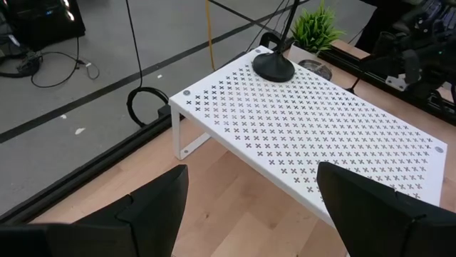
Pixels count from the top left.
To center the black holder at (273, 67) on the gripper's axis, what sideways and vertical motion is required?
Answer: It's 55 millimeters to the right and 27 millimeters up.
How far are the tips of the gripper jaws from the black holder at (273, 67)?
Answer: Distance is 274 millimeters.
